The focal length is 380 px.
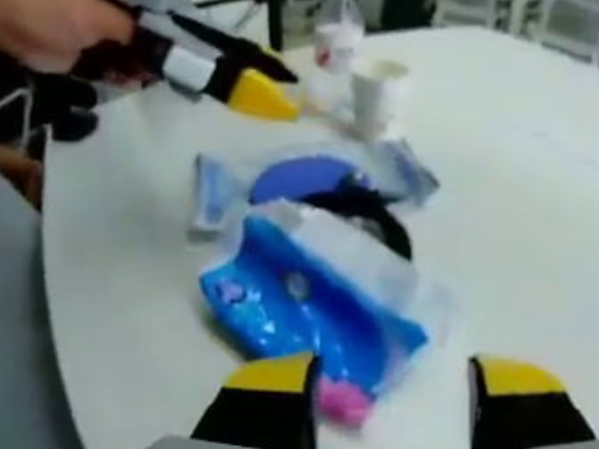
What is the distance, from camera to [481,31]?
90.9cm

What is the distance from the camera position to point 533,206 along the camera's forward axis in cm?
31.5

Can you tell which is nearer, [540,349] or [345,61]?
[540,349]

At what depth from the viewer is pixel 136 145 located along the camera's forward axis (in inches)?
17.83

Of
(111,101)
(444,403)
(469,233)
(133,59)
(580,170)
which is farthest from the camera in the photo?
(111,101)

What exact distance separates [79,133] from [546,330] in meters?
0.599

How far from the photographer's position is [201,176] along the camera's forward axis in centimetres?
34.5

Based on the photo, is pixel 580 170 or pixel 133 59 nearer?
pixel 133 59

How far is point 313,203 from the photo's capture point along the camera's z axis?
0.316 metres

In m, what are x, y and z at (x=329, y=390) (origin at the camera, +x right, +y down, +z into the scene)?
(0.013, 0.090, 0.192)

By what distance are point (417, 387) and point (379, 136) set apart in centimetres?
28.9

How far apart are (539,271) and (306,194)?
0.674 ft

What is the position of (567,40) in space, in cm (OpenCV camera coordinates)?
(171.3, -121.7, 181.1)

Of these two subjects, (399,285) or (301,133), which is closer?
(399,285)

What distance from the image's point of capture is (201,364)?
227mm

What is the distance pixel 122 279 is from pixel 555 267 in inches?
13.81

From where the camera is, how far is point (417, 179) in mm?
325

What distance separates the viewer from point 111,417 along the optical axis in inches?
7.77

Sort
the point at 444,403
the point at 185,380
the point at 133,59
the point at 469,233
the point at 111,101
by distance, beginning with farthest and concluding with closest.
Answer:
1. the point at 111,101
2. the point at 469,233
3. the point at 133,59
4. the point at 185,380
5. the point at 444,403

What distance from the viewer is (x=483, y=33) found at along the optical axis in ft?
2.934

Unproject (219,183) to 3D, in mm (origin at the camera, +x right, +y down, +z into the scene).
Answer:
(-76, -37, 347)

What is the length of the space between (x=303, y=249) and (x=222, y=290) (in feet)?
0.197

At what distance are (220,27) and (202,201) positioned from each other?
150 mm
